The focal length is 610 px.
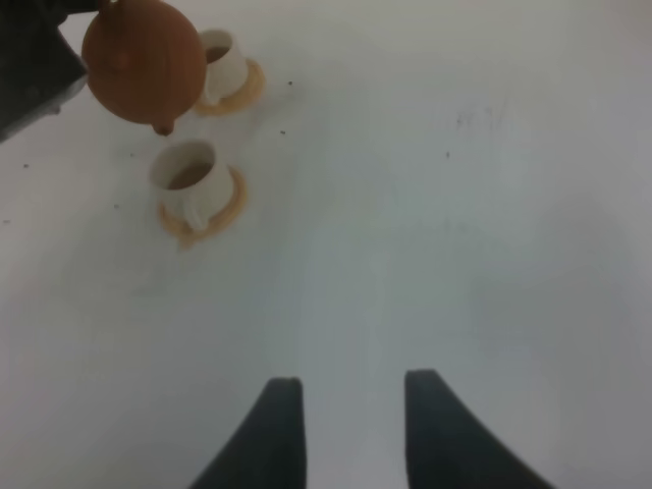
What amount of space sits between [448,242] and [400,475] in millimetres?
135

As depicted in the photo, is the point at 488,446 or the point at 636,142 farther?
the point at 636,142

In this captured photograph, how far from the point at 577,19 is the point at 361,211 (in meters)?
0.224

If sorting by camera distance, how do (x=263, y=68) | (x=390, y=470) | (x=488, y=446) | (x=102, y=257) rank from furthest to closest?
(x=263, y=68) → (x=102, y=257) → (x=390, y=470) → (x=488, y=446)

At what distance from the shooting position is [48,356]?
0.373 meters

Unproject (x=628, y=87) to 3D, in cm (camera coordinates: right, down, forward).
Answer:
(19.6, -10.4, 39.9)

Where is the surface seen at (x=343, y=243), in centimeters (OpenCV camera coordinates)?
(1.2, -0.3, 37.4)

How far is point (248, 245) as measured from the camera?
0.390 meters

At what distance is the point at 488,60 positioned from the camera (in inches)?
17.51

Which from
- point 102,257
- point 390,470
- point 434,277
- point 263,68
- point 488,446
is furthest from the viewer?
point 263,68

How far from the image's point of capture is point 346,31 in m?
0.506

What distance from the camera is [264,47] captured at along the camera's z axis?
51.8 cm

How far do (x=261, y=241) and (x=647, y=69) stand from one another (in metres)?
0.276

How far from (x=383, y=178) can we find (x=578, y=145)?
0.120 metres

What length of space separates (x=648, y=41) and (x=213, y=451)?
384 mm

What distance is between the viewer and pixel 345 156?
41.9 centimetres

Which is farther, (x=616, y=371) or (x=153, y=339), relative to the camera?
(x=153, y=339)

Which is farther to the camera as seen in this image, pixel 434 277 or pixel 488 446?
pixel 434 277

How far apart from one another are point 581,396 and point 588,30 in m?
0.280

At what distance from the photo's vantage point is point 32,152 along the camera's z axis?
0.502 m

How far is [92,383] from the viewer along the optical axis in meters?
0.354

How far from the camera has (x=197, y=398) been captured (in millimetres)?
332

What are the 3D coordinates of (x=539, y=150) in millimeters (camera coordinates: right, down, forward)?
(134, -61, 384)
